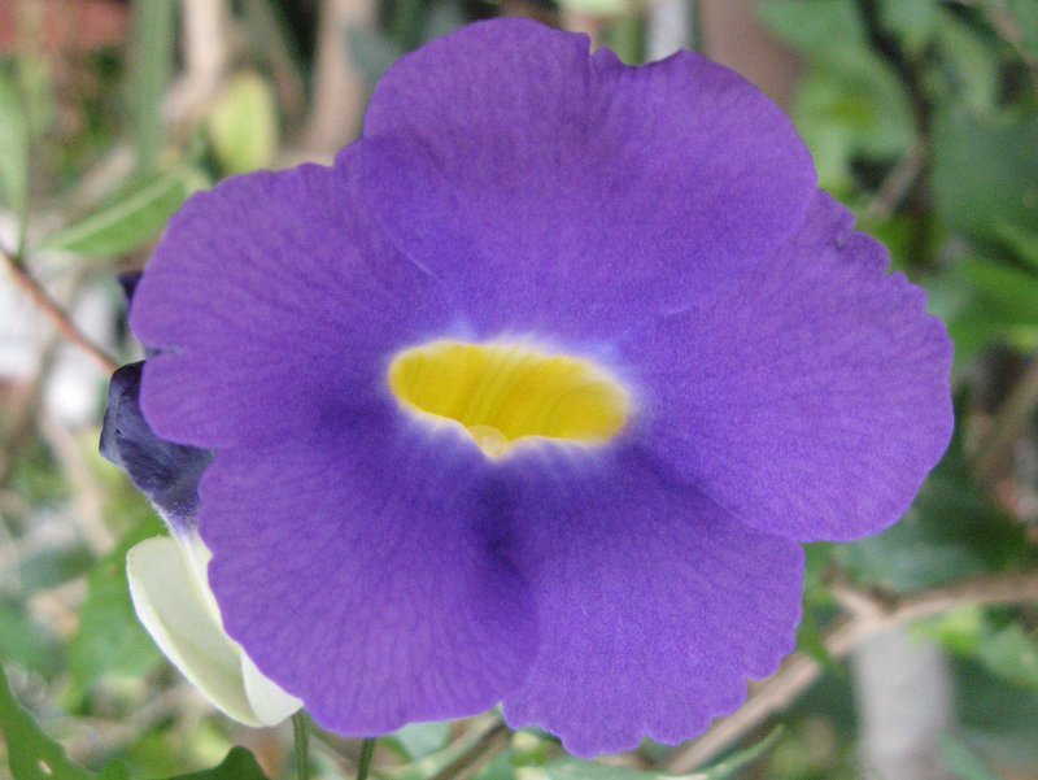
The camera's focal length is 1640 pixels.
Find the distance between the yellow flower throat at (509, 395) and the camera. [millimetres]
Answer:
Roughly 116mm from the viewpoint.
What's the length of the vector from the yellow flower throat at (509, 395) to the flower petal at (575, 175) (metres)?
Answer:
approx 0.024m
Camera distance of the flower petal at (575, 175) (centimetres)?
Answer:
Roughly 9.7cm.
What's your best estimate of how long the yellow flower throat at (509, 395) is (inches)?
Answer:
Somewhere around 0.7in.
